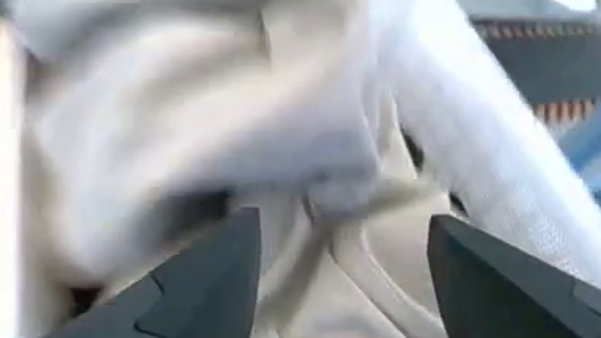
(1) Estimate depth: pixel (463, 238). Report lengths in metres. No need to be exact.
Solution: 0.09 m from the camera.
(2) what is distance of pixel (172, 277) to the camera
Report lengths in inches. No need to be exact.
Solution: That's 3 in.
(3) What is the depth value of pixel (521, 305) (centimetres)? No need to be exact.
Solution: 7 cm from the camera.
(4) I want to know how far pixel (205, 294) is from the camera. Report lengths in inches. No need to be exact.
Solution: Looks like 3 in.
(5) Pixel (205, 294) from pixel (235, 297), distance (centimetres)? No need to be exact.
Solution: ~2 cm
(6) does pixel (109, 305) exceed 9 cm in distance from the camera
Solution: No
